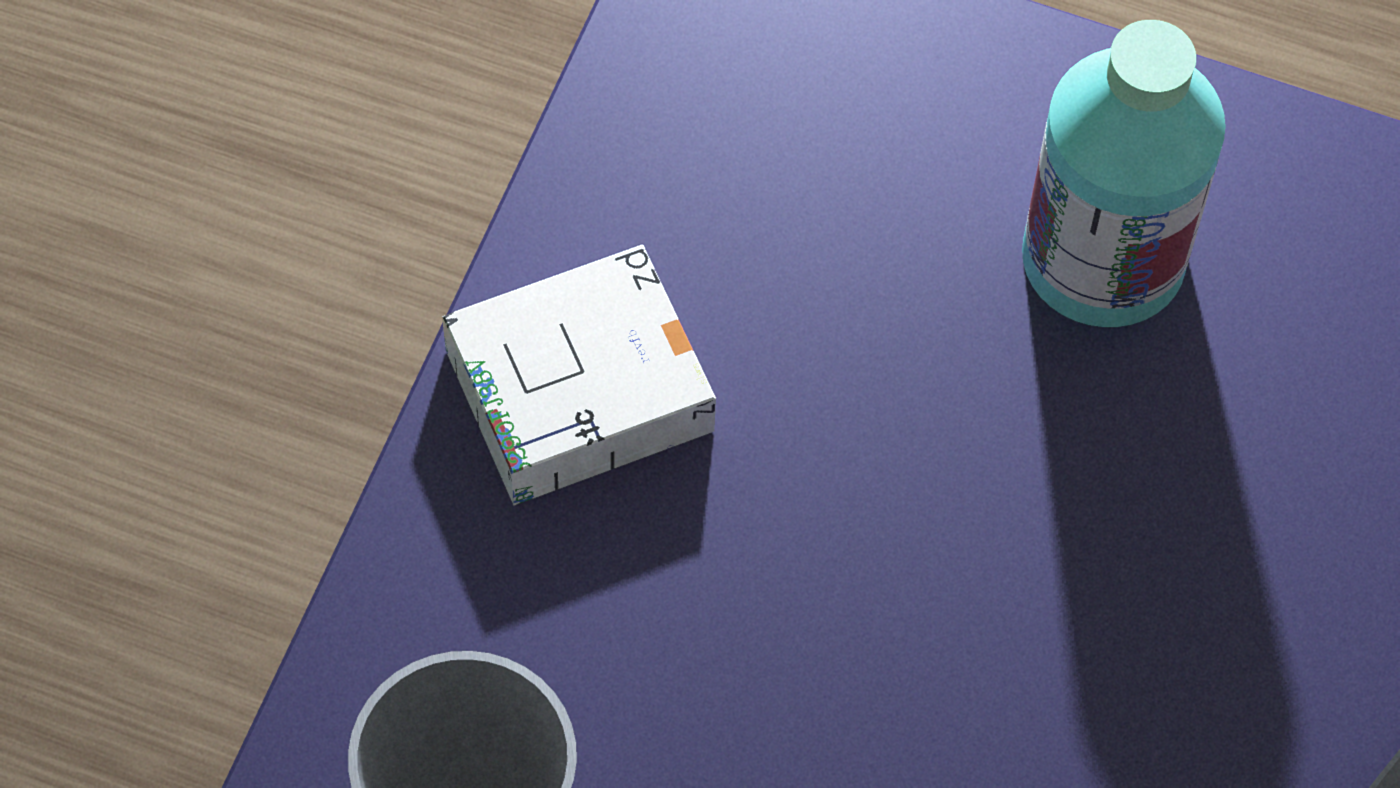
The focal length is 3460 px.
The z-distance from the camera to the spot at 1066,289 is 1.31 m.
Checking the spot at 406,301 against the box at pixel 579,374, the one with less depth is the box at pixel 579,374.
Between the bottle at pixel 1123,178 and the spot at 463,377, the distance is 0.26 m.
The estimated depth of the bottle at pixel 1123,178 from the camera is 1.24 m.
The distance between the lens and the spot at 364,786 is 1.14 m.
